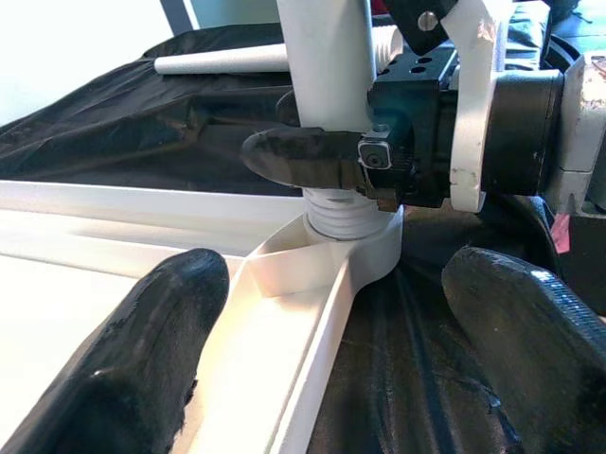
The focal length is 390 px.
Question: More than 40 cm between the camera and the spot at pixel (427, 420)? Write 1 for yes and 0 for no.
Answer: 0

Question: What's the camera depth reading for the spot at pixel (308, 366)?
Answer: About 14.8 cm.

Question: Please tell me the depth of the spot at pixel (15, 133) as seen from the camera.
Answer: 56.2 cm or so.

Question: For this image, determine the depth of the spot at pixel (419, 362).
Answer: 17.6 cm from the camera.

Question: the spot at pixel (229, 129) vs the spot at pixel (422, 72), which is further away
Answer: The spot at pixel (229, 129) sits farther back.

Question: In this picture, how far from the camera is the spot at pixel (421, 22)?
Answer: I'd say 13.1 cm.

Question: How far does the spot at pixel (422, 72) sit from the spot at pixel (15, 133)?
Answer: I get 63.2 cm.

